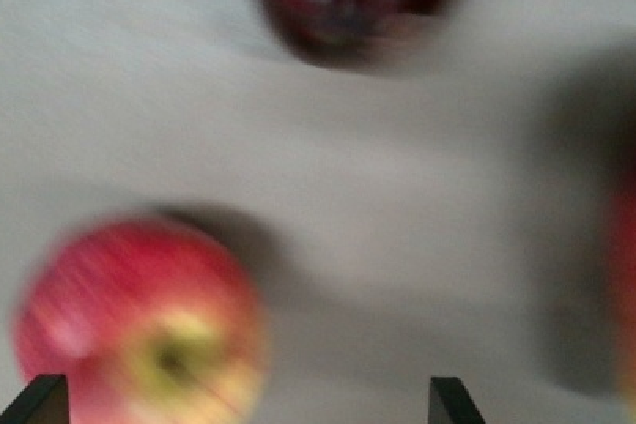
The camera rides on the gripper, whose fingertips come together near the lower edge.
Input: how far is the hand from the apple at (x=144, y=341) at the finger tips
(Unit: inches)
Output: Approximately 1.5 in.
